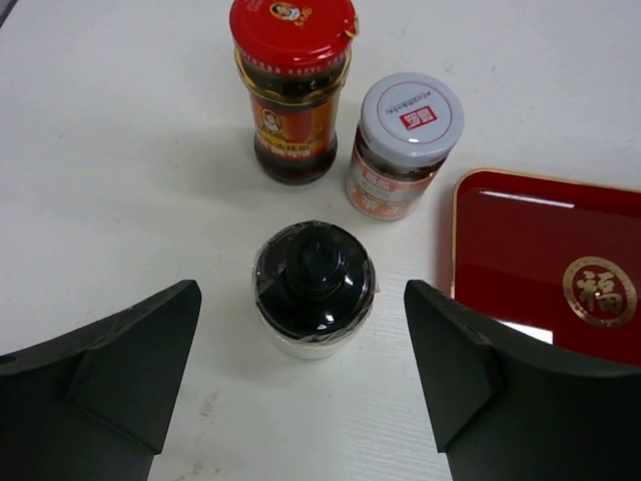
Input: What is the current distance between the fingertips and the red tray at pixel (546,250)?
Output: Around 24.2 cm.
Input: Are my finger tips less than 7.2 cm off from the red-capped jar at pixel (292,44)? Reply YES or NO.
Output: NO.
